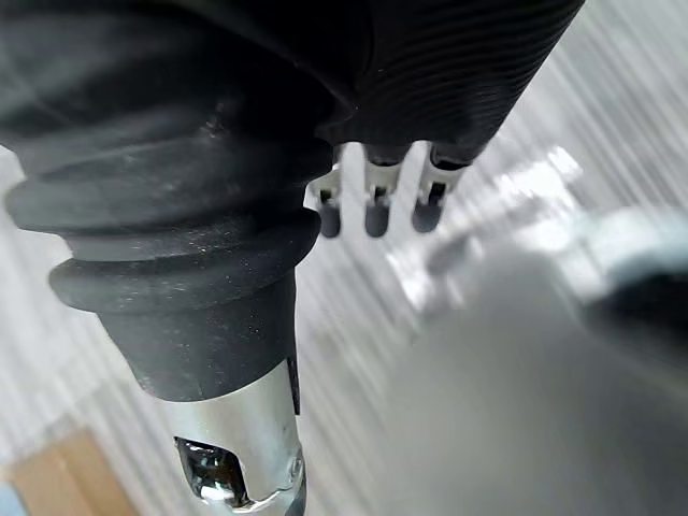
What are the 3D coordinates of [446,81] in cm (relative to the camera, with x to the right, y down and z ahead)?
(2.6, -4.6, 7.9)

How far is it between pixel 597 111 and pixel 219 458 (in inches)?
30.06

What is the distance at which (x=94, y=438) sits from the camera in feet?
3.041

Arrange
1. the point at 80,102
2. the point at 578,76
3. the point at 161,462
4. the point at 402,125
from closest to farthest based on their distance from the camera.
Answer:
the point at 80,102, the point at 402,125, the point at 578,76, the point at 161,462

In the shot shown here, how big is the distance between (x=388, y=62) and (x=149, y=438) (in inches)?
41.98

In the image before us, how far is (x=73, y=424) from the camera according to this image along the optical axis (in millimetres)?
961

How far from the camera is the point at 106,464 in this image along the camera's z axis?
2.928 feet

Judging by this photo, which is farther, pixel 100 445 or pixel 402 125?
pixel 100 445

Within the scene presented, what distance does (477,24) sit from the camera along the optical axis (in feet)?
0.205

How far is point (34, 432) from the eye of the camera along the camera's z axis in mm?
1002

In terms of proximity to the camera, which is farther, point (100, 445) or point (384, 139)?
point (100, 445)

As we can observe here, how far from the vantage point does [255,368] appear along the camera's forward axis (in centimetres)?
7.9

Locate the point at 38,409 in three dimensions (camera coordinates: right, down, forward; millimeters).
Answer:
(-946, 436, 1017)

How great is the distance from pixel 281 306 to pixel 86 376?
1139 millimetres

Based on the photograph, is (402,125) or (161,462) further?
(161,462)

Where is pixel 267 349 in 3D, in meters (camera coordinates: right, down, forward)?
(-0.017, 0.019, 0.080)

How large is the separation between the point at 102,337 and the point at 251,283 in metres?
1.025

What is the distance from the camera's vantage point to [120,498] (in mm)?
856

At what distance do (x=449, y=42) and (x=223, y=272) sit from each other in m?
0.065

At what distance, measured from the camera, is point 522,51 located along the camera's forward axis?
0.069 metres

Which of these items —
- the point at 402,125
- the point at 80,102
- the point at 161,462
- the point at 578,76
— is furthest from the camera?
the point at 161,462

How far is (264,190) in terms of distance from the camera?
0.206ft

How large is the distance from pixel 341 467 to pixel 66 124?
2.487ft
